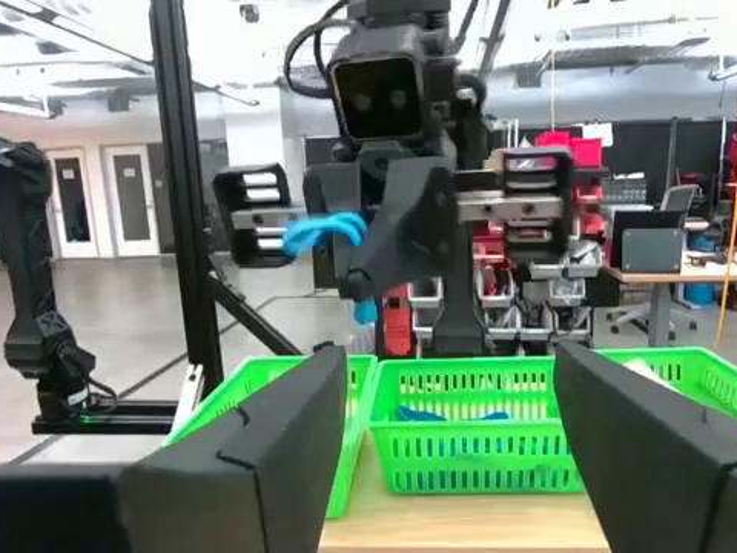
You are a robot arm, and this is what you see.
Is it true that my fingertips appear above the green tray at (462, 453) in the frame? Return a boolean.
True
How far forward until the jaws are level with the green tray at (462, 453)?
About 15.0 cm
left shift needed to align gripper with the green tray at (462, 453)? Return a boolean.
False
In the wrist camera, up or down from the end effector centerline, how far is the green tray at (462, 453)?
Down by 15.1 cm
